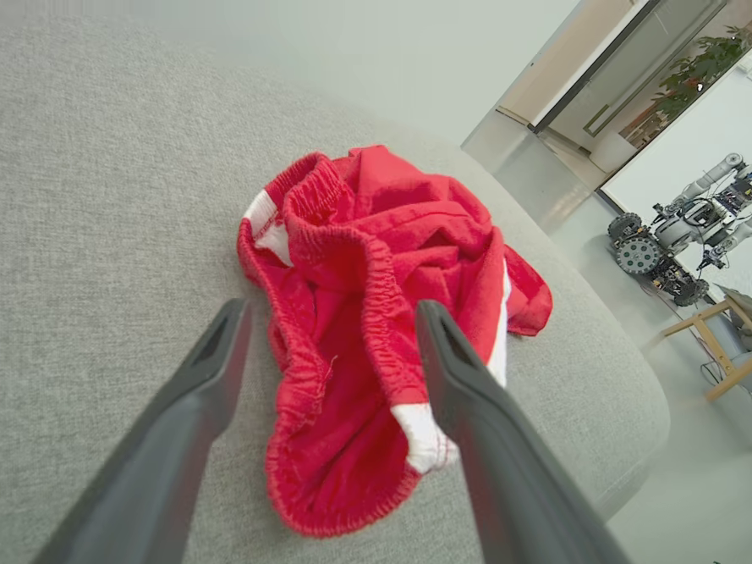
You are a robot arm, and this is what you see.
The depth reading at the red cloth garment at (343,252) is 6 inches.
